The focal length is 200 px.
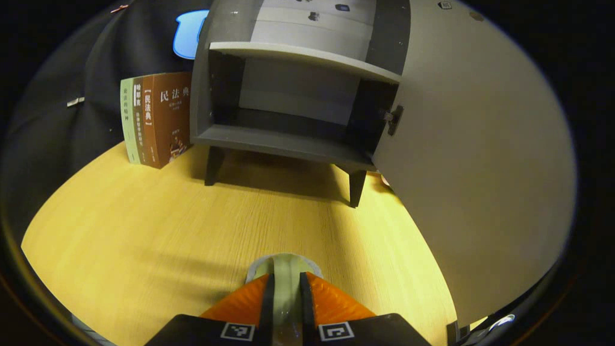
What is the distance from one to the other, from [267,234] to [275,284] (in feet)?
0.672

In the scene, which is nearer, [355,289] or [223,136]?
[355,289]

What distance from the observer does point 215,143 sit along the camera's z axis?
306mm

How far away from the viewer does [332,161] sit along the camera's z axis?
0.342m

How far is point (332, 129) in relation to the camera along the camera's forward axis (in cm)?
50.0

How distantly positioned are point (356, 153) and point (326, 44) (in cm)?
42.0

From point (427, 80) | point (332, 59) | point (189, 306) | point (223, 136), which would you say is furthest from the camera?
point (223, 136)

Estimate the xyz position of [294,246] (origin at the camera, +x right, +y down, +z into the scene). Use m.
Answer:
(-0.019, 0.134, 0.290)

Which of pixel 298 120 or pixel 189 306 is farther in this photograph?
pixel 298 120

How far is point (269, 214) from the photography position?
341 mm

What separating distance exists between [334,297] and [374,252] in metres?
0.261

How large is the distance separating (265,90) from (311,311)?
0.588 m

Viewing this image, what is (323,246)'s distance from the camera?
0.995ft

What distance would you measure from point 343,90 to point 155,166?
57.2 centimetres

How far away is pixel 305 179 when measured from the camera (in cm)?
47.4

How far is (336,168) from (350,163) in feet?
0.706

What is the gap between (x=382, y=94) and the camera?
0.361 metres

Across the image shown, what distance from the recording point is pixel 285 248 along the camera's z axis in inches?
11.09

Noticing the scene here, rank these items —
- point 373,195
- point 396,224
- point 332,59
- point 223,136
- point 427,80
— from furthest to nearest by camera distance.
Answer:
1. point 373,195
2. point 396,224
3. point 223,136
4. point 332,59
5. point 427,80

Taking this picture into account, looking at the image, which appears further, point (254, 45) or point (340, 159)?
point (340, 159)

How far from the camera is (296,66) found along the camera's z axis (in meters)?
0.481

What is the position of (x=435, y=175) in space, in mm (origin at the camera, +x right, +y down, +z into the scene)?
(152, 0, 192)

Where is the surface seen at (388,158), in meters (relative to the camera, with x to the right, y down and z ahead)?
(0.136, -0.028, 0.301)
